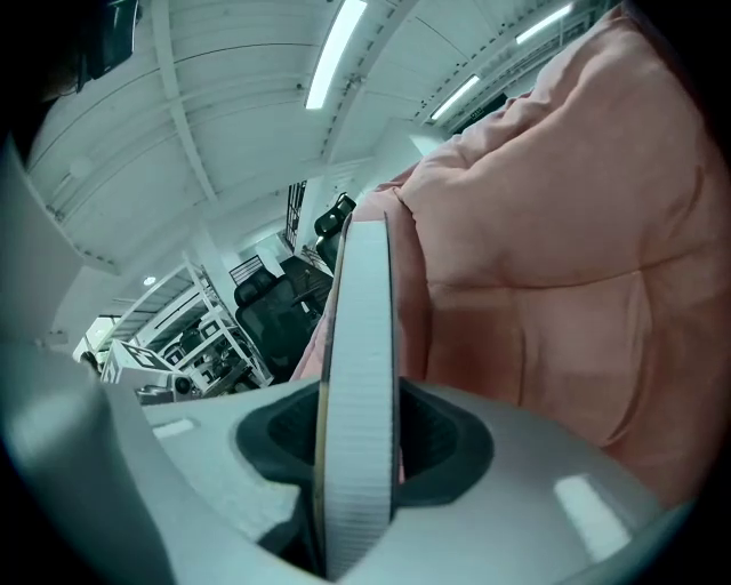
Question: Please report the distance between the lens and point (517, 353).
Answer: About 12.8 centimeters from the camera.

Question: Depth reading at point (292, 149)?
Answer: Somewhere near 219.6 centimeters.

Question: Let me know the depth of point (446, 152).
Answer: 15.8 centimeters from the camera.

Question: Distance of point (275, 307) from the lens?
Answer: I'd estimate 116.5 centimeters.

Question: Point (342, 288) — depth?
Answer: Roughly 9.5 centimeters from the viewpoint.

